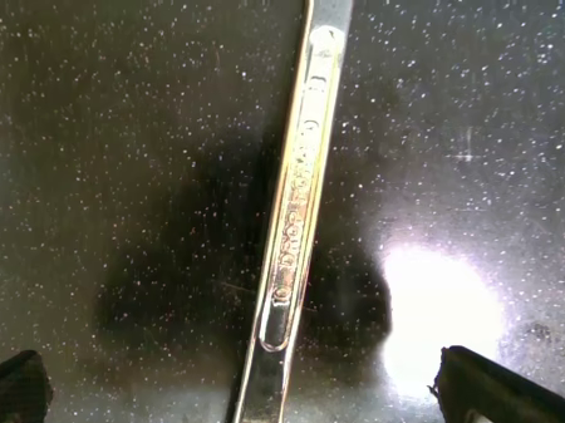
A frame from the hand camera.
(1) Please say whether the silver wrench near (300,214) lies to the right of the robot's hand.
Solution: Yes.
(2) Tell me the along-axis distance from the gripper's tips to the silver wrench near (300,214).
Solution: 34 mm.
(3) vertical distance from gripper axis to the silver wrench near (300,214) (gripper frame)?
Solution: Up by 28 mm.
